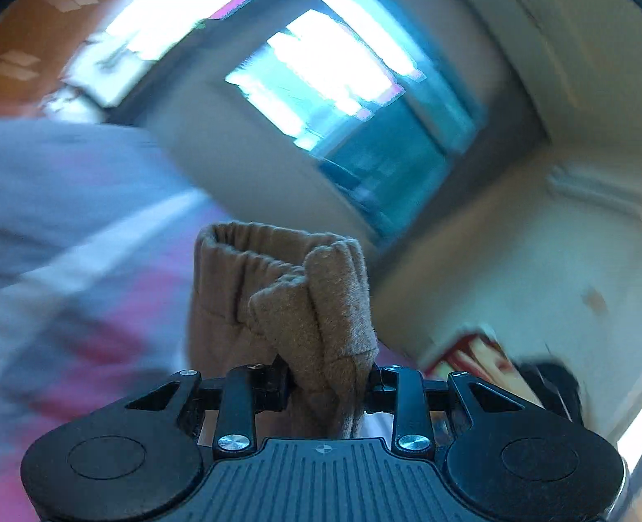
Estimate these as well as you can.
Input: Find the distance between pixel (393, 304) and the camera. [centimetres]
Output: 226 centimetres
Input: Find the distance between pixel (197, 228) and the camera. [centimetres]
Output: 74 centimetres
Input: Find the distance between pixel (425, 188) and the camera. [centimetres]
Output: 211 centimetres
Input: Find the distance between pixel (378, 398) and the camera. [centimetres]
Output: 10 centimetres
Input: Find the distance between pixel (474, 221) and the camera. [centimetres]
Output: 224 centimetres
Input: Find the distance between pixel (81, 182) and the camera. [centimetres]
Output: 40 centimetres
